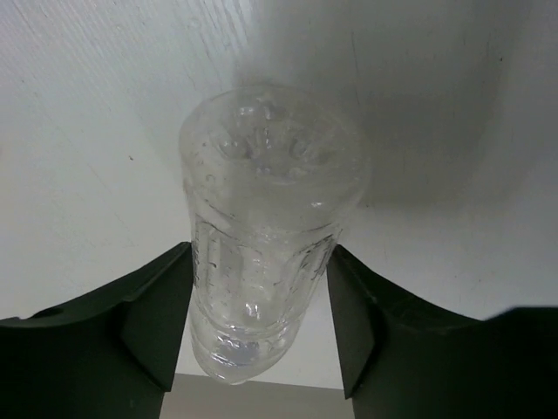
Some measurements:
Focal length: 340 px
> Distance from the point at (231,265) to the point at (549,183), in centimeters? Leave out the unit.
14.1
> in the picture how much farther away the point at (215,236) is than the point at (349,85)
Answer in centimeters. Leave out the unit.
3.8
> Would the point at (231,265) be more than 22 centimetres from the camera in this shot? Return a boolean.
false
